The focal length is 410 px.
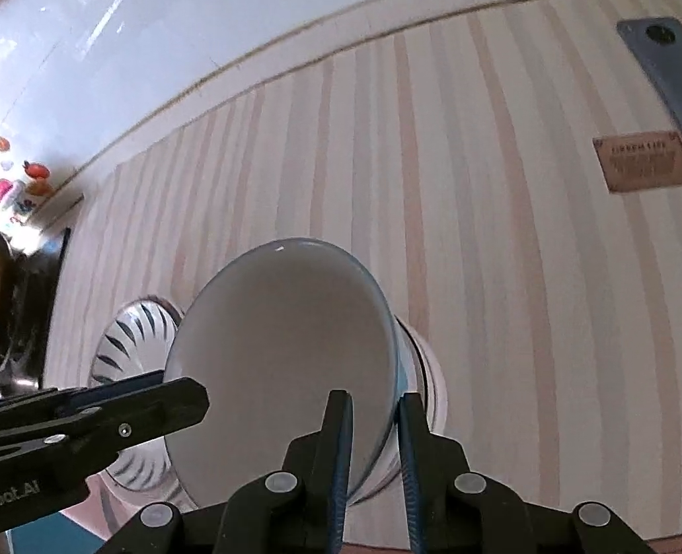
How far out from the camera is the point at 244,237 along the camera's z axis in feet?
1.245

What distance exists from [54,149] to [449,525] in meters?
0.763

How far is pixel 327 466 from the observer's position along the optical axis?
8.3cm

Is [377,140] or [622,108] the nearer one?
[622,108]

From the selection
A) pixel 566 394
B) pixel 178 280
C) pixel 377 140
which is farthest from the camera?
pixel 178 280

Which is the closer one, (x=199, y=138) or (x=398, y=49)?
(x=398, y=49)

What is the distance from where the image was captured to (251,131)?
0.436m

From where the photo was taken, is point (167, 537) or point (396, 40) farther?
point (396, 40)

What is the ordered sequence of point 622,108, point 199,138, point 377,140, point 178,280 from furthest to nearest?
1. point 199,138
2. point 178,280
3. point 377,140
4. point 622,108

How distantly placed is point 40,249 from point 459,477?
96.1 centimetres

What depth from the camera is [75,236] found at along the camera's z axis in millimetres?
627

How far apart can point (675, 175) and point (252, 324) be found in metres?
0.286

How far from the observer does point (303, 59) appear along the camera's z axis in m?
0.427

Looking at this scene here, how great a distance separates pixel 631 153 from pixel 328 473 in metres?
0.288

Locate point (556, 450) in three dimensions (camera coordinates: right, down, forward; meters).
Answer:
(0.126, 0.101, 0.200)

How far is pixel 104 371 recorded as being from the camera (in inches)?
14.83

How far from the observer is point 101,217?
58.0 centimetres

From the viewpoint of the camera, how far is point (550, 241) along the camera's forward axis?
24.2cm

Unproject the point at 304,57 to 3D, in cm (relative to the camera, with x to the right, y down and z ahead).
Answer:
(-4.7, -25.5, 42.4)

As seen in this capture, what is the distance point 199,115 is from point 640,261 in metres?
0.534

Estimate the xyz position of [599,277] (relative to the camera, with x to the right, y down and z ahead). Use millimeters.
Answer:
(161, -1, 219)

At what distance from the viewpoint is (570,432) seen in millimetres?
199

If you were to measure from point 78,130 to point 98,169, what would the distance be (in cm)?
9.6
